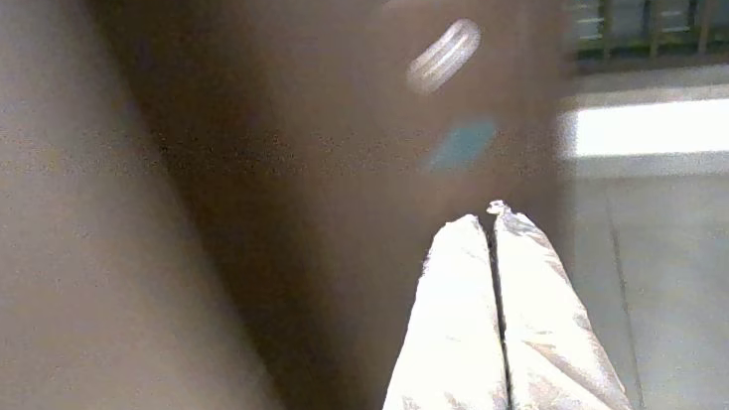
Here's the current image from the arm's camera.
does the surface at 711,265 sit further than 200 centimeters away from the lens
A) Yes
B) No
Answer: B
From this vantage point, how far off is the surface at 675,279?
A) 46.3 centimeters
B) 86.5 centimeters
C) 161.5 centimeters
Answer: C
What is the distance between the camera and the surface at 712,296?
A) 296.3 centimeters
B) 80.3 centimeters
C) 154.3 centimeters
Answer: C
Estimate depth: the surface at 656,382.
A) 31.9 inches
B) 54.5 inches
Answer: B
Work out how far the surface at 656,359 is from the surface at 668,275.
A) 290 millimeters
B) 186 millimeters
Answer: A
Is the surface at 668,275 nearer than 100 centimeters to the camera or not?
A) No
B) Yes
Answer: A
